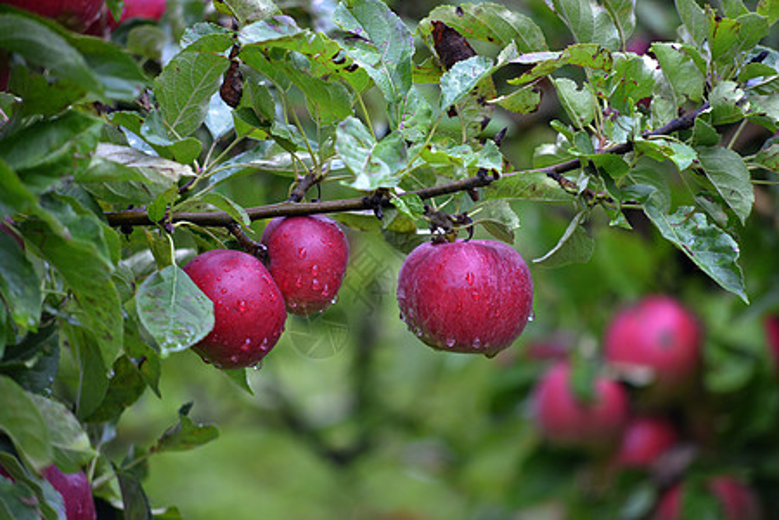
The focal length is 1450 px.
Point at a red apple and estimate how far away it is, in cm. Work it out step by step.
Position in the image: (466, 295)
Endpoints: (399, 288), (532, 302)
Apparent size = √((532 − 399)² + (302 − 288)²) = 134 px
Actual size ≈ 7.8 cm
Distance = focal length × actual size ÷ apparent size = 1450 × 7.8 ÷ 134 = 84.4 cm
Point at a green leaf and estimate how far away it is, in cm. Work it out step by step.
Position in the image: (82, 267)
Endpoints: (51, 198), (120, 349)
Apparent size = √((120 − 51)² + (349 − 198)²) = 166 px
Actual size ≈ 8.0 cm
Distance = focal length × actual size ÷ apparent size = 1450 × 8.0 ÷ 166 = 69.9 cm
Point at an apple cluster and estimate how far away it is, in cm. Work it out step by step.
Position in the image: (269, 286)
Endpoints: (194, 349), (338, 227)
Apparent size = √((338 − 194)² + (349 − 227)²) = 189 px
Actual size ≈ 10.5 cm
Distance = focal length × actual size ÷ apparent size = 1450 × 10.5 ÷ 189 = 80.6 cm
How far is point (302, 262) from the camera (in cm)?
82.1
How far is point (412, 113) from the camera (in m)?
0.789
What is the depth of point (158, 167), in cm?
75.7
